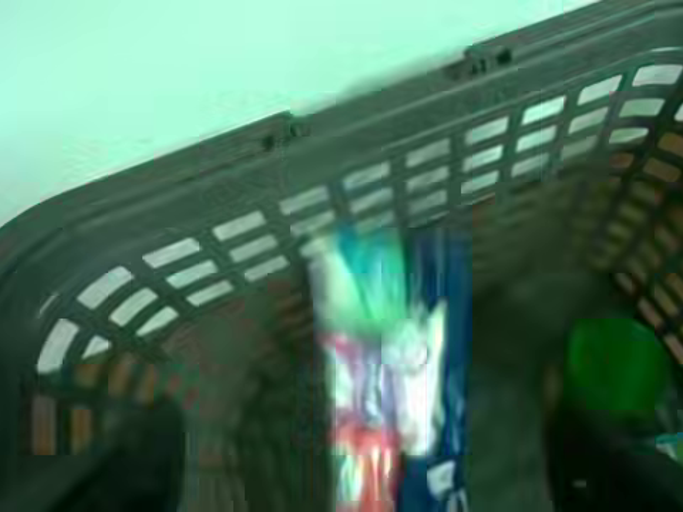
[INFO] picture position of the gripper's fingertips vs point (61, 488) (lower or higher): higher
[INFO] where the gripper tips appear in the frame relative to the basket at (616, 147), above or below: below
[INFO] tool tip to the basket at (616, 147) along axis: 0.25 metres
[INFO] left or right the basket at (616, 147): right
